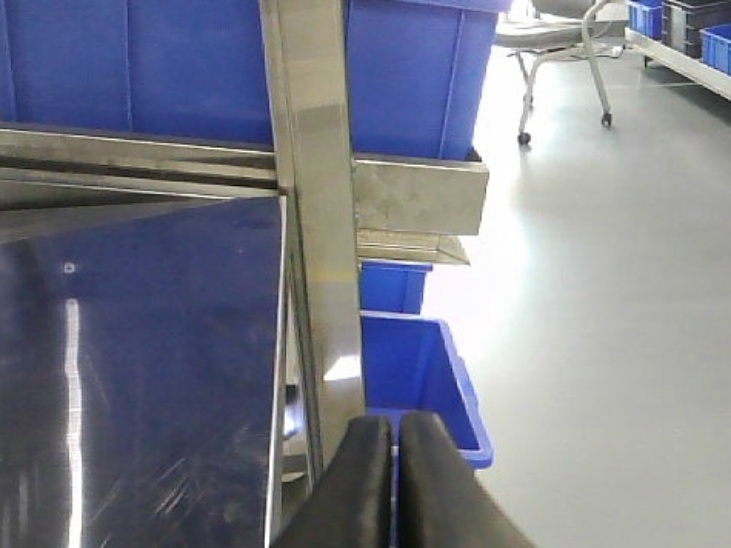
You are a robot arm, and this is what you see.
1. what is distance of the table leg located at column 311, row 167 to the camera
About 63.5cm from the camera.
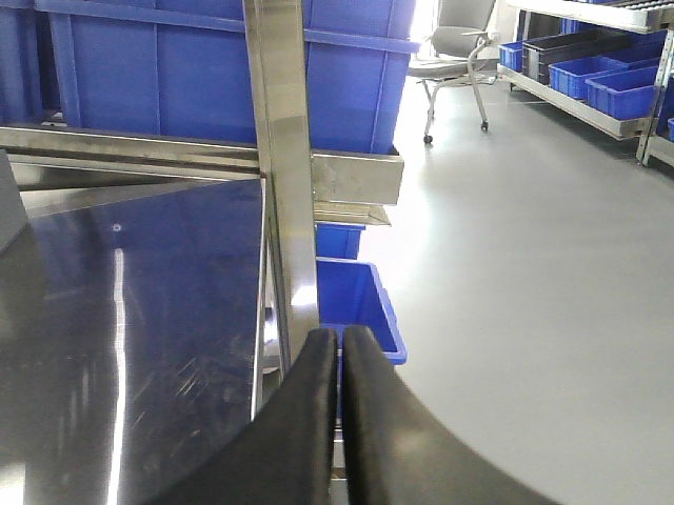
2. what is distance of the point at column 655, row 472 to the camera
About 112.8cm from the camera.
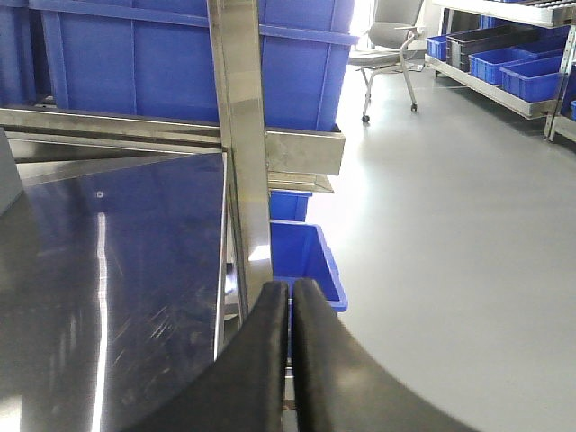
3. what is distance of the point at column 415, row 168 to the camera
About 247.2cm from the camera.
